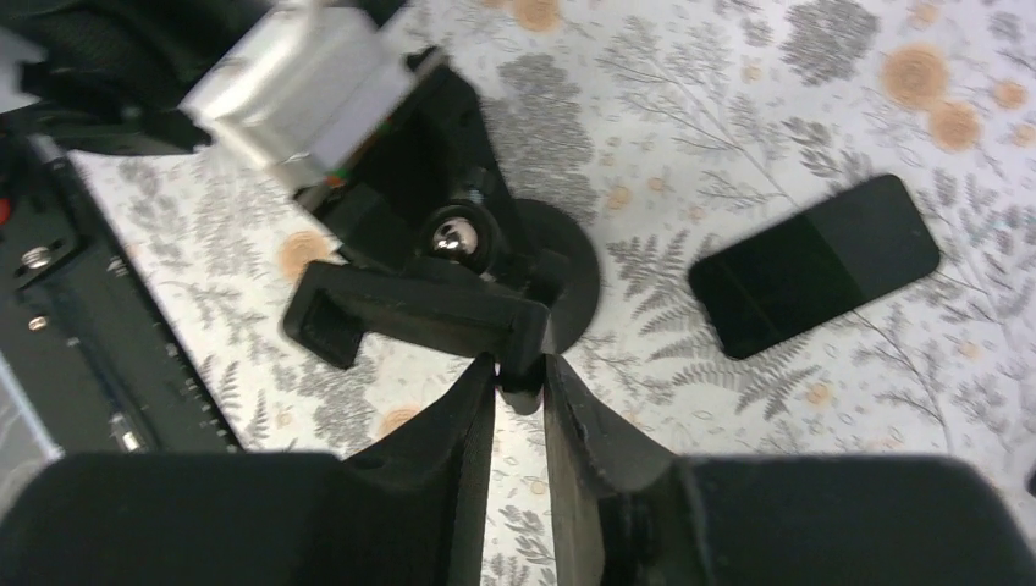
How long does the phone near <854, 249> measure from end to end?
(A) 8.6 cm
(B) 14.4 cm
B
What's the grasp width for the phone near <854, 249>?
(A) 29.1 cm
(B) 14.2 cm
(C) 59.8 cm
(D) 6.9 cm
D
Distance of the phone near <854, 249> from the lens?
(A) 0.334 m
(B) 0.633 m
A
